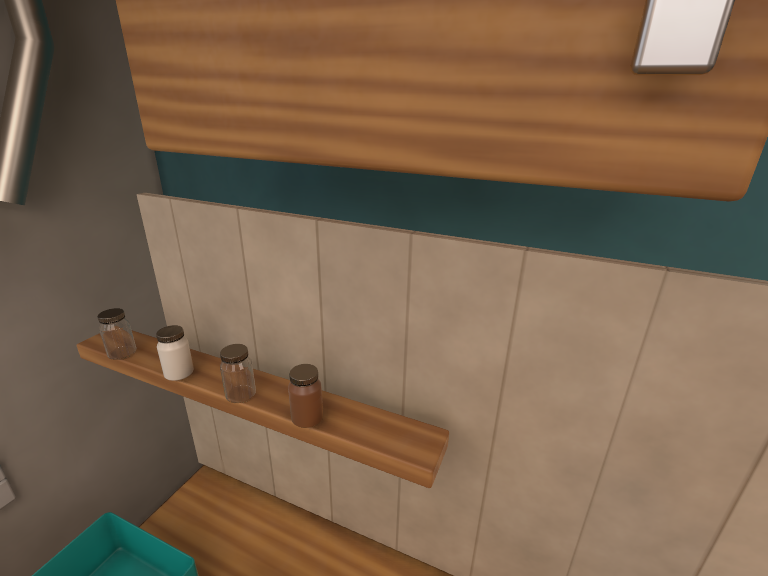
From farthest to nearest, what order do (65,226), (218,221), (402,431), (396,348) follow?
(65,226)
(218,221)
(396,348)
(402,431)

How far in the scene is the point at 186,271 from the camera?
935mm

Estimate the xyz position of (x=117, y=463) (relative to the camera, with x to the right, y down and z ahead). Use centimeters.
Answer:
(-118.8, 78.3, 184.7)

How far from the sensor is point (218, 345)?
98.9 centimetres

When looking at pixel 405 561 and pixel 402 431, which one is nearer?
pixel 402 431

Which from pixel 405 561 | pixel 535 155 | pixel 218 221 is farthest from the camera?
pixel 405 561

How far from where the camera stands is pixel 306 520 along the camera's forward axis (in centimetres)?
109.7

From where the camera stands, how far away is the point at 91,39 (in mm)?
1442

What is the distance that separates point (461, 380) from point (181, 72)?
817mm

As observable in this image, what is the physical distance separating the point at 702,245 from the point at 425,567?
1.07 meters

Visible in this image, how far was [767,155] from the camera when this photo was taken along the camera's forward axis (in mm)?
959

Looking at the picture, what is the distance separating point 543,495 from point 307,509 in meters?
0.63

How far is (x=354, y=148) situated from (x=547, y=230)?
2.358 feet

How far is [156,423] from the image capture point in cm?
200.4

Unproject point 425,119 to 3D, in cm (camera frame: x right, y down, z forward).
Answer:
(6.8, -27.5, 67.5)

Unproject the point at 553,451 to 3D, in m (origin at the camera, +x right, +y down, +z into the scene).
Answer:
(0.295, 0.285, 0.722)

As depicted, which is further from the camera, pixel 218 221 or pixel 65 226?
pixel 65 226

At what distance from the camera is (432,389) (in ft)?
2.55

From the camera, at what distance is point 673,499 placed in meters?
0.67

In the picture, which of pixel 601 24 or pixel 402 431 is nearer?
pixel 601 24

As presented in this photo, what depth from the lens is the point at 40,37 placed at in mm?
1192

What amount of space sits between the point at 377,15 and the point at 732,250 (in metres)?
1.04

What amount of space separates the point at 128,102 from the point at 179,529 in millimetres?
1511
